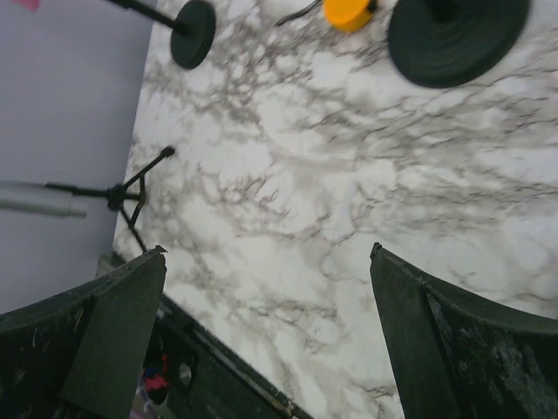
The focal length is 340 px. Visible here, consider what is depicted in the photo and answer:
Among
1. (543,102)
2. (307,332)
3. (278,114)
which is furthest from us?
(278,114)

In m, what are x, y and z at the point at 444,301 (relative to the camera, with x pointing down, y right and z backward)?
(0.023, 0.041, -0.086)

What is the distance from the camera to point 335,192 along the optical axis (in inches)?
13.97

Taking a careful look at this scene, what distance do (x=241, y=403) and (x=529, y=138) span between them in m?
0.415

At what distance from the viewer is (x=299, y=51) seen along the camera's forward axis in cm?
40.0

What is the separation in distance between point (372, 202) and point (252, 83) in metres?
0.238

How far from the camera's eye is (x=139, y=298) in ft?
0.397

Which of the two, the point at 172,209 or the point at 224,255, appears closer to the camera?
the point at 224,255

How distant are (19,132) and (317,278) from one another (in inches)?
22.78

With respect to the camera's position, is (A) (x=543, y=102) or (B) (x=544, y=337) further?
(A) (x=543, y=102)

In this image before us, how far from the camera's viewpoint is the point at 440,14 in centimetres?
26.7

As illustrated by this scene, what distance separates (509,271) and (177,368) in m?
0.457

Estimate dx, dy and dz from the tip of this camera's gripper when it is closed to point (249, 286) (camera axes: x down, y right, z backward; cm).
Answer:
(7.5, -3.4, -28.1)

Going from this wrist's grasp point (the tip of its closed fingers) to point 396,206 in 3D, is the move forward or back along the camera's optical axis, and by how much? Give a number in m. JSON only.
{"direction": "forward", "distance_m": 0.161}

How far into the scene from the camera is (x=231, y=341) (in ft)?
1.463

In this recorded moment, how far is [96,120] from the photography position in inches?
26.25

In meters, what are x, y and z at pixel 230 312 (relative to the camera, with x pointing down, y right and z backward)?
(0.133, -0.067, -0.450)

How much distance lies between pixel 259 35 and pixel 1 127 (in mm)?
466

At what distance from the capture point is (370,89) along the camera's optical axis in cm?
33.5

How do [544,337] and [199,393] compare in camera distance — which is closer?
[544,337]

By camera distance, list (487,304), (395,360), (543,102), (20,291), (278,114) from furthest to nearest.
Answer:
1. (20,291)
2. (278,114)
3. (543,102)
4. (395,360)
5. (487,304)

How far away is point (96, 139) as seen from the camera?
67.5 cm

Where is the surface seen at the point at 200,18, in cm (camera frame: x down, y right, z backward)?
(-29.2, -12.2, -51.4)

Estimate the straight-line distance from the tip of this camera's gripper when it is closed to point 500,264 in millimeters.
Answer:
200

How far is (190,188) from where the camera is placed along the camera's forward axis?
20.87 inches

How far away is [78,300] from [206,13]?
0.531 meters

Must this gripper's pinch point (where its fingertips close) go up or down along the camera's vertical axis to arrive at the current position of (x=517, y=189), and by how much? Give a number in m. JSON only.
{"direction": "up", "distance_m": 0.035}
